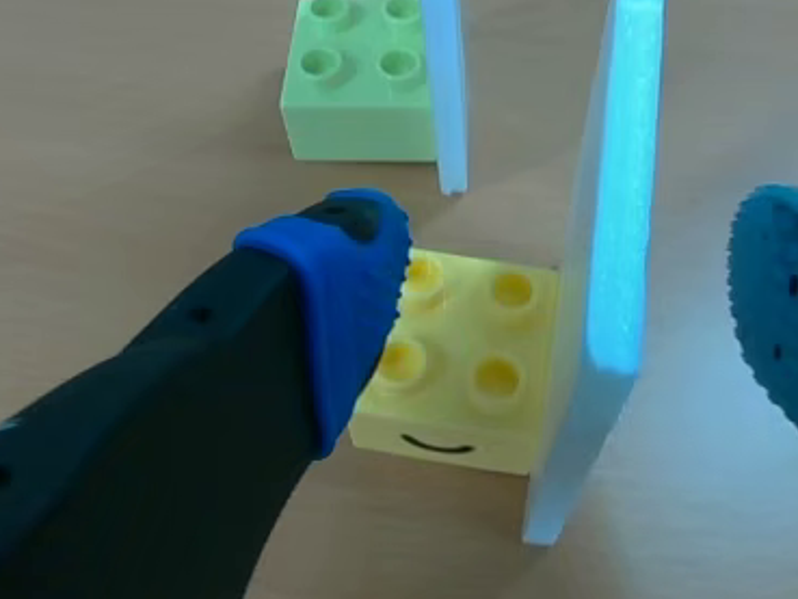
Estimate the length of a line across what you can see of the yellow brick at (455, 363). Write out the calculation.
Actual size ≈ 3.5 cm
Opposite edges: (440, 462), (472, 259)
Size in the image = √((472 − 440)² + (462 − 259)²) = 206 px
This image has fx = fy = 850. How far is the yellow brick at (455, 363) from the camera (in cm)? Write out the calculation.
Depth = focal length × actual size / size in the image = 850 × 3.5 / 206 = 14.4 cm
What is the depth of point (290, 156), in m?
0.18
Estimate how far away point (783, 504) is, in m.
0.15
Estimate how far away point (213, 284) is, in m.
0.10
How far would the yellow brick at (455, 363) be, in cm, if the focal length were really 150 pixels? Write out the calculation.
Depth = focal length × actual size / size in the image = 150 × 3.5 / 206 = 2.5 cm
